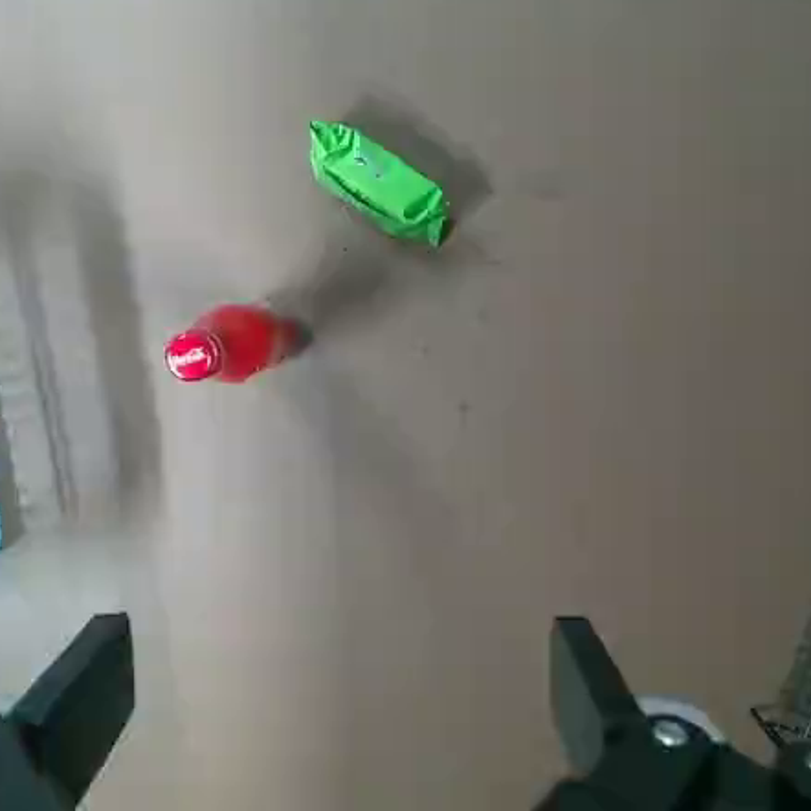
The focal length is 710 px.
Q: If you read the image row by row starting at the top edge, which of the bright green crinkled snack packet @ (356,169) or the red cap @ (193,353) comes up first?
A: the bright green crinkled snack packet
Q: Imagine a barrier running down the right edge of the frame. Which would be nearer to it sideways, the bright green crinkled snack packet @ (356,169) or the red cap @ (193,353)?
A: the bright green crinkled snack packet
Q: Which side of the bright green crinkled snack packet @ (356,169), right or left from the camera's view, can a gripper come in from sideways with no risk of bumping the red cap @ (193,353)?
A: right
